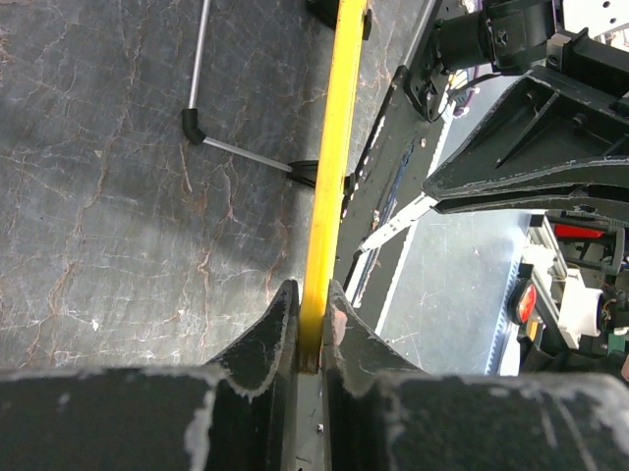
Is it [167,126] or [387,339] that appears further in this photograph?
[387,339]

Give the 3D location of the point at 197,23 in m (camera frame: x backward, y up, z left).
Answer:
(-0.301, 0.151, 0.084)

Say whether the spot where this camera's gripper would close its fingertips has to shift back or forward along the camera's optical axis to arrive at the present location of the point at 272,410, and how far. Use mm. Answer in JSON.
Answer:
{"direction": "back", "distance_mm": 104}

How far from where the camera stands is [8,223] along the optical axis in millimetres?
226

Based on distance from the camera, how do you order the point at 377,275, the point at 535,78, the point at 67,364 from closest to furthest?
1. the point at 535,78
2. the point at 67,364
3. the point at 377,275

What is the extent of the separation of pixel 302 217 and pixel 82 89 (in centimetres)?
20.0

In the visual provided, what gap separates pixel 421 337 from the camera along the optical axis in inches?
21.77

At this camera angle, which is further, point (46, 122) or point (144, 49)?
point (144, 49)

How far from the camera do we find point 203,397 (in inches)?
1.33

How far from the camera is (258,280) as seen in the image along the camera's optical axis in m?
0.355

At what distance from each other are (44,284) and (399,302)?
0.377 m

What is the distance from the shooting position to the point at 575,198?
21.6 centimetres

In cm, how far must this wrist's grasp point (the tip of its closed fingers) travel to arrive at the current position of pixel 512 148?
14.1

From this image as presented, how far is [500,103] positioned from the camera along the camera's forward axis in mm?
229

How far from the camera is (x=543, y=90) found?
0.218 meters

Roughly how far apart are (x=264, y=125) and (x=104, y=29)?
0.433 feet

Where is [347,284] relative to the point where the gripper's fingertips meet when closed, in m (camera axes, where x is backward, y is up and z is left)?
(-0.292, -0.031, -0.036)

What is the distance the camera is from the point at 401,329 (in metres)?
0.516

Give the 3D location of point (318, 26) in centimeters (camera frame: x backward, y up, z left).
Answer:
(-39.2, 19.3, -0.4)

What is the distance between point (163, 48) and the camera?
0.284 meters

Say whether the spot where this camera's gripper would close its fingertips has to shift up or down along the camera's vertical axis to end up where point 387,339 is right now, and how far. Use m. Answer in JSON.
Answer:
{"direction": "down", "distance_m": 0.102}

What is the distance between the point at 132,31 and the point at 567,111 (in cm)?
25.9

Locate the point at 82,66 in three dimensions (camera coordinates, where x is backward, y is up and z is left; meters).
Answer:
(-0.249, 0.100, 0.137)

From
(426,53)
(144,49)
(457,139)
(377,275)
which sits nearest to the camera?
(144,49)

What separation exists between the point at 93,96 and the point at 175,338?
0.167 meters

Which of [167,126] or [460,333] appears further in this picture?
[460,333]

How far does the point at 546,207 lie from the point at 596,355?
1.003 m
